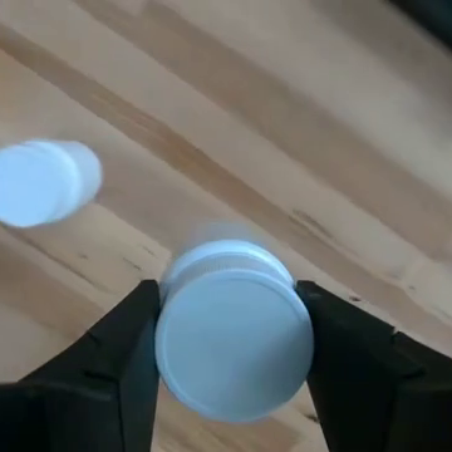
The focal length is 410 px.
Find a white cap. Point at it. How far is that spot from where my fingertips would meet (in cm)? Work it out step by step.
Where the fingertips would meet: pixel (234, 295), depth ≈ 10.9 cm
White cap: pixel (235, 338), depth ≈ 8.7 cm
Forward = object depth − fingertip depth = 8.7 − 10.9 = -2.2 cm
Right of the fingertips ≈ -0.2 cm
Down from the fingertips ≈ 0.5 cm
Straight-line distance = √(forward² + right² + down²) = √((-2.2)² + (-0.2)² + 0.5²) = 2.3 cm
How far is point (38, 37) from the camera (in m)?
0.226
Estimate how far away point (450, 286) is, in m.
0.255
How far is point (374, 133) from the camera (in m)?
0.235
